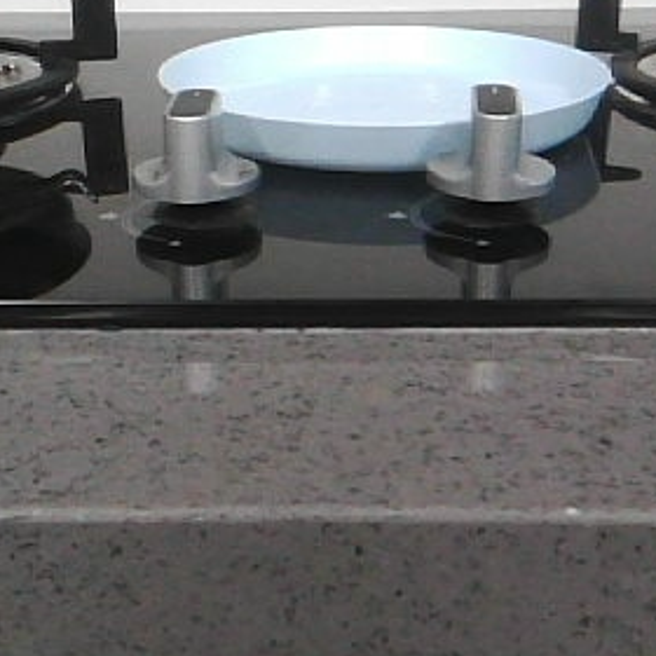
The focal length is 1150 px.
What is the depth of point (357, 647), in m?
0.246
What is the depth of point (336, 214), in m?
0.409
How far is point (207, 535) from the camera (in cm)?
23.6
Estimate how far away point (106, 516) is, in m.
0.235
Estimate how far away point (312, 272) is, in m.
0.864
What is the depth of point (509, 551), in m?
0.236
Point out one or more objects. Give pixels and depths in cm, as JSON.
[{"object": "black glass cooktop", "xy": [645, 223], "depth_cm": 83.5}]
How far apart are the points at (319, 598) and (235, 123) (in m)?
0.215
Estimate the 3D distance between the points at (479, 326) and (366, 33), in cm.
28.4
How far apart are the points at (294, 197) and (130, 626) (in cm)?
20.4
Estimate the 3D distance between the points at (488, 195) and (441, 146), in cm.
5.2
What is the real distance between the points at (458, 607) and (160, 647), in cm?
6.4
